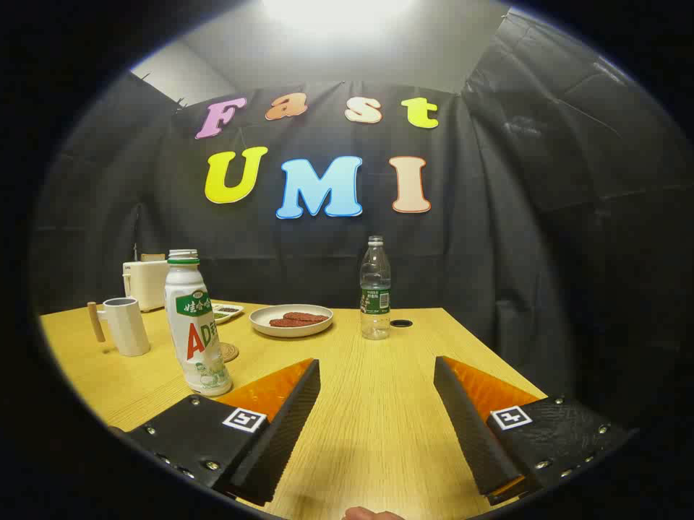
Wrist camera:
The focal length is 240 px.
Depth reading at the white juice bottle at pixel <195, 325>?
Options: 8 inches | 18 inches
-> 8 inches
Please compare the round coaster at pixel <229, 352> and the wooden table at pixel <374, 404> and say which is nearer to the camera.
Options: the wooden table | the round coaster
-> the wooden table
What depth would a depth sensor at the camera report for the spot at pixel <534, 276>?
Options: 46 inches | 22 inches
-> 22 inches
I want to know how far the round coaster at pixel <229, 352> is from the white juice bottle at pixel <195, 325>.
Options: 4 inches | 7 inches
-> 7 inches
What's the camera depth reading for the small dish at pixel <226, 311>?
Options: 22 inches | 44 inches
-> 22 inches
